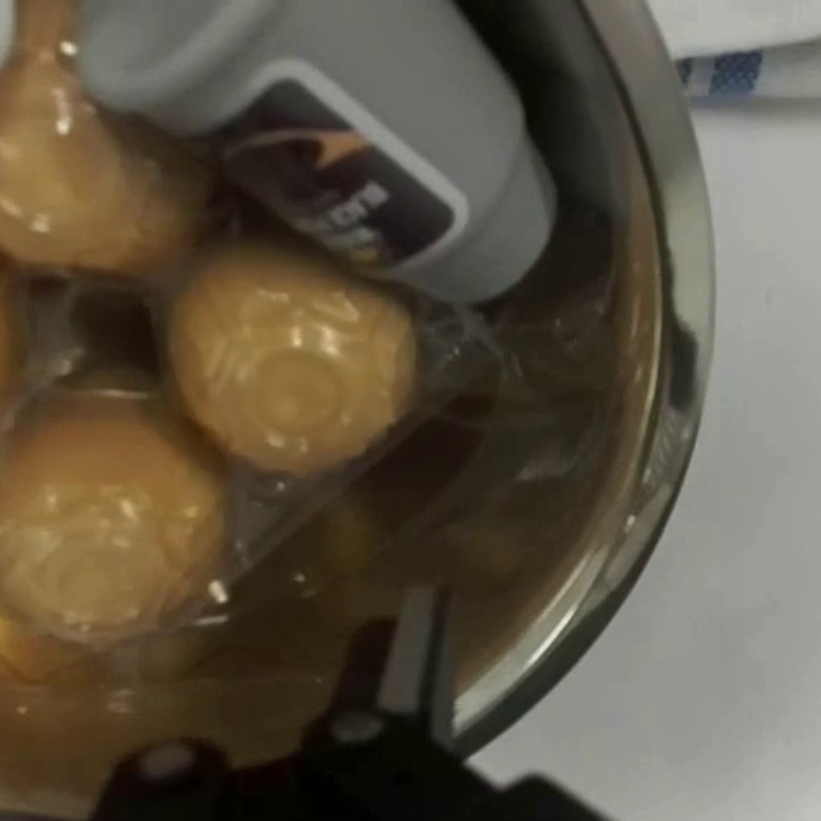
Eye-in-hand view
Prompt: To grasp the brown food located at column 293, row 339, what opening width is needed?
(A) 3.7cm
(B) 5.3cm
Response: (A)

